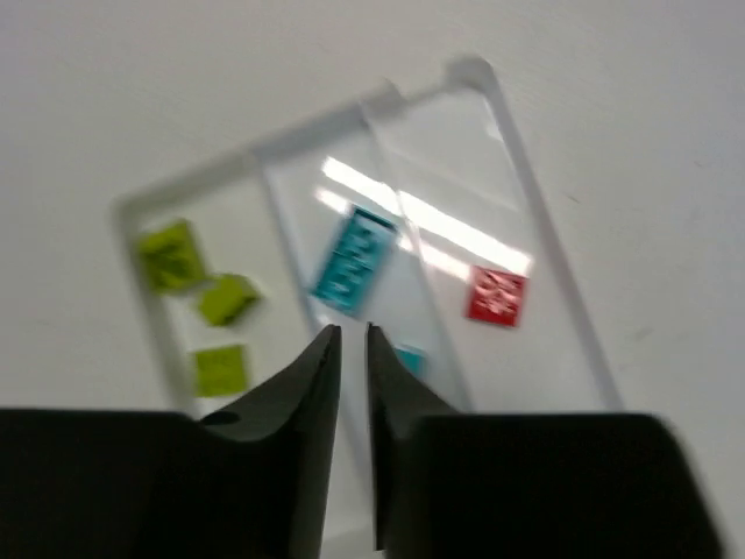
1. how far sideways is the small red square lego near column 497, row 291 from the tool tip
Looks like 0.086 metres to the right.
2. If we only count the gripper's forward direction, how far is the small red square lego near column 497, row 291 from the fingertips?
0.103 metres along the approach axis.
